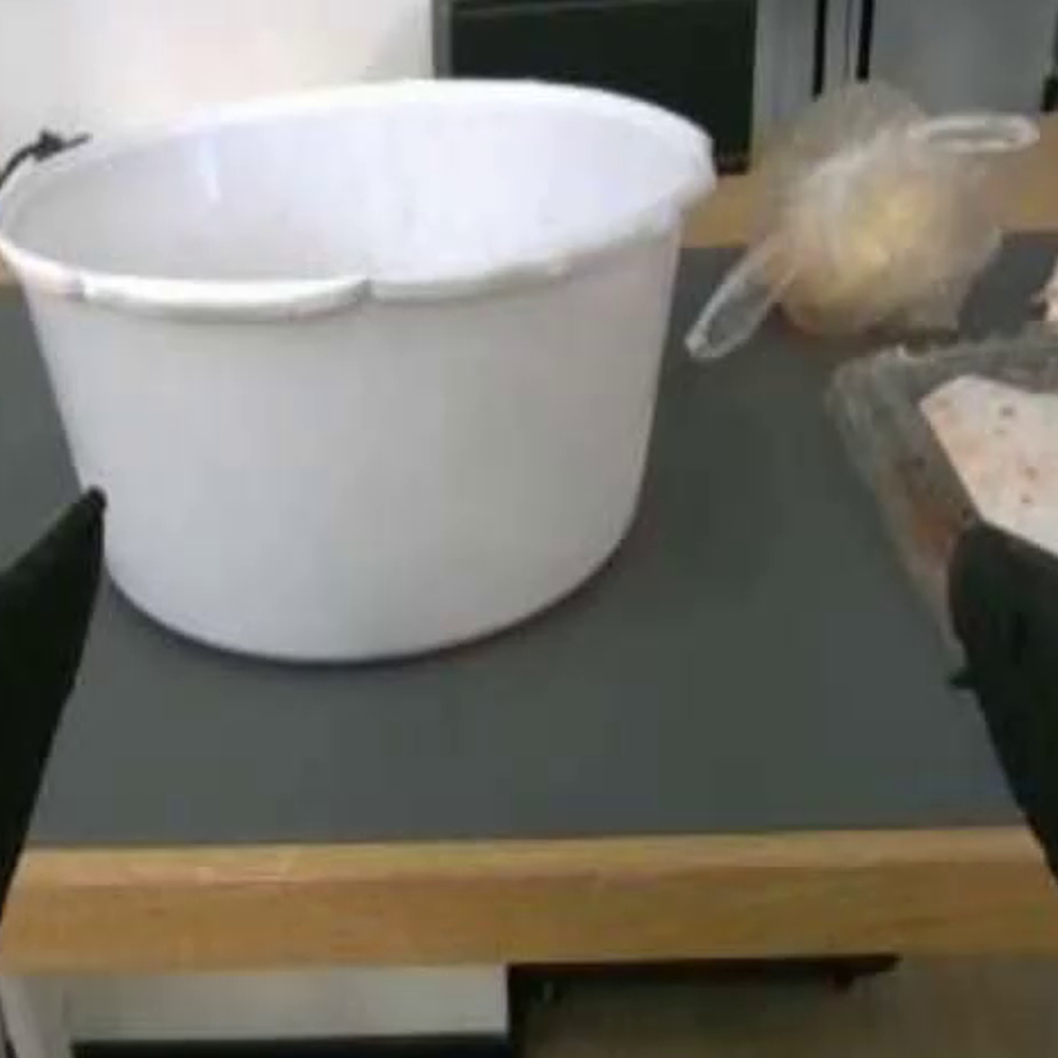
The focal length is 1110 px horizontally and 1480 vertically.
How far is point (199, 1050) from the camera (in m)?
1.23
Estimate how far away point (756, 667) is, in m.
0.32
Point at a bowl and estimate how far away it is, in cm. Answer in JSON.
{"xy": [360, 362], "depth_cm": 28.1}
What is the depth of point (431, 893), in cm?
26.8
